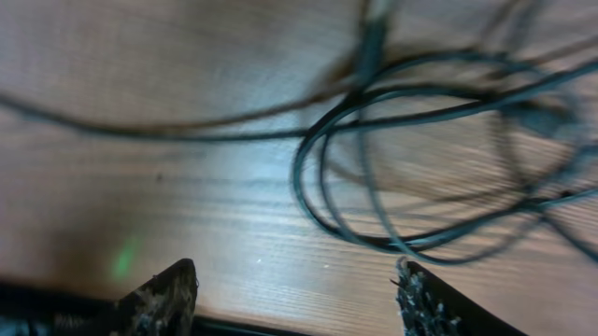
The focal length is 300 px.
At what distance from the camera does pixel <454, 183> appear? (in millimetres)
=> 147 mm
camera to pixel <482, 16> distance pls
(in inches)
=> 3.9 in
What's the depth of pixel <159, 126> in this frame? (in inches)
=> 5.6 in
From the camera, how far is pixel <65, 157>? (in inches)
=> 6.4 in
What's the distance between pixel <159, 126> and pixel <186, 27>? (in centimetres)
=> 5.1 cm
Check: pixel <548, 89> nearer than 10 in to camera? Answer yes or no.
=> yes
